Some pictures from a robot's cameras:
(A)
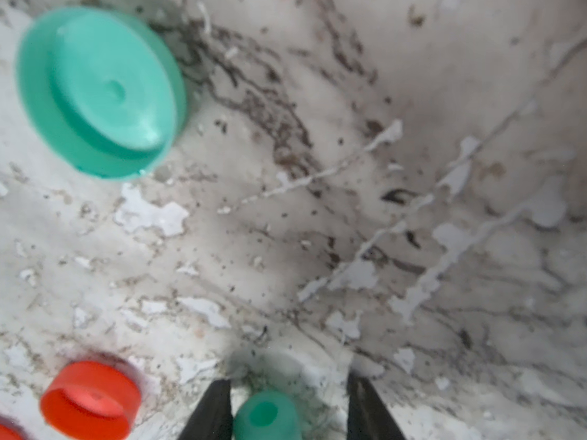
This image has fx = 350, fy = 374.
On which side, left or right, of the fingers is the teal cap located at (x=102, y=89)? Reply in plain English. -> The lateral correction needed for the teal cap located at (x=102, y=89) is to the left.
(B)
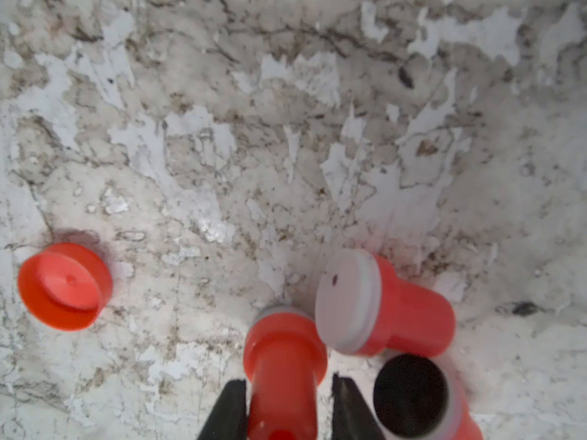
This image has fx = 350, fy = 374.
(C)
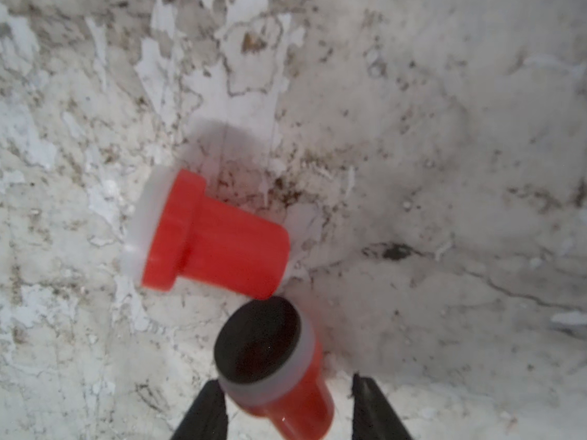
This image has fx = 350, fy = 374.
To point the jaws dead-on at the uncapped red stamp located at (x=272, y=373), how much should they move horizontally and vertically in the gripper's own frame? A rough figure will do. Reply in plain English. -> In the wrist camera view, aligning the jaws with the uncapped red stamp located at (x=272, y=373) takes a move of 0 centimeters left and 2 centimeters up.
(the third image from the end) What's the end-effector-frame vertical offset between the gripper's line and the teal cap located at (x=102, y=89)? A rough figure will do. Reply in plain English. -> According to the wrist camera, the teal cap located at (x=102, y=89) sits relative to the claw's center line at 8 centimeters up.
